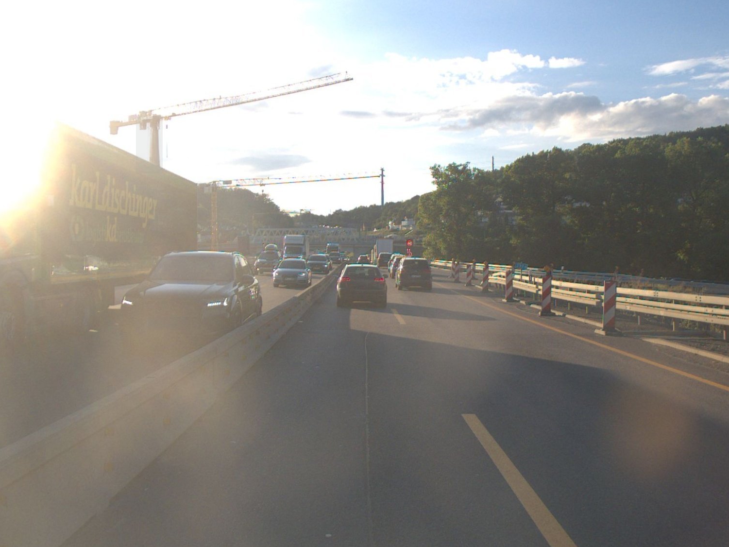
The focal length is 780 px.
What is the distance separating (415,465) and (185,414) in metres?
2.36

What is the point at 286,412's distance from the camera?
8236 millimetres

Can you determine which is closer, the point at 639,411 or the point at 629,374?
the point at 639,411

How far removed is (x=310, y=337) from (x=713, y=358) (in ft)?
25.6

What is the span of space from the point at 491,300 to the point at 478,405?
23.3m

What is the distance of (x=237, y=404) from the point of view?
8.69 m

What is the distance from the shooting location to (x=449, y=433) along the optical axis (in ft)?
23.9

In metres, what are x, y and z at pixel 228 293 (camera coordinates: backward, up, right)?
(-14.08, -0.34, -2.44)

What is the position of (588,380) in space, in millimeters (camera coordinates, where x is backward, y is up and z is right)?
(-10721, -1398, 3079)

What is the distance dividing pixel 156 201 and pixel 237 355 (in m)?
12.3

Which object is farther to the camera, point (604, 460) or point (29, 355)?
point (29, 355)

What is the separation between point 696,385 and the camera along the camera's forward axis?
1042cm

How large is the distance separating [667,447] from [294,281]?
35.7 metres

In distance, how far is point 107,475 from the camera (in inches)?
200

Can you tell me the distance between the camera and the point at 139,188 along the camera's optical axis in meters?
19.9

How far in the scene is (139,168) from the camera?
1988 cm

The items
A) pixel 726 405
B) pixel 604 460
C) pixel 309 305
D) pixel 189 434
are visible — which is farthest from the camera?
pixel 309 305

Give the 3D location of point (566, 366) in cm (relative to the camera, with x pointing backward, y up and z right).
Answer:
(-1219, -138, 315)

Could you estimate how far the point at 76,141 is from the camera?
1543cm

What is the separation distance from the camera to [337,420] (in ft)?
25.8

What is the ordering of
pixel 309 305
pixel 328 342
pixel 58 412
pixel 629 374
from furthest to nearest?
pixel 309 305 → pixel 328 342 → pixel 629 374 → pixel 58 412

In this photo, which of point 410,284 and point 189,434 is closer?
point 189,434

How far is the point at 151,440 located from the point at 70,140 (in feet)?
34.1
